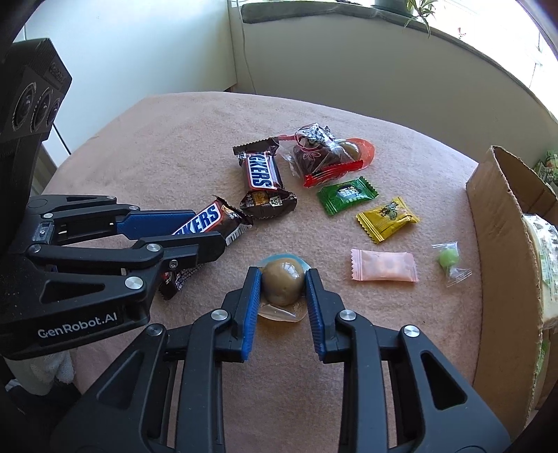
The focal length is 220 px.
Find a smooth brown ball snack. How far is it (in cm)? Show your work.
Pixel: (283, 274)
Edges: (283, 258), (283, 306)
Apparent size = 306 − 258 = 48 px
True size ≈ 2.7 cm
Depth = focal length × true size ÷ apparent size = 220 × 2.7 ÷ 48 = 12.4 cm
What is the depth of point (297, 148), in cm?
17.0
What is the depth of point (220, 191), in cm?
17.2
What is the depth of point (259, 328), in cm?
10.8
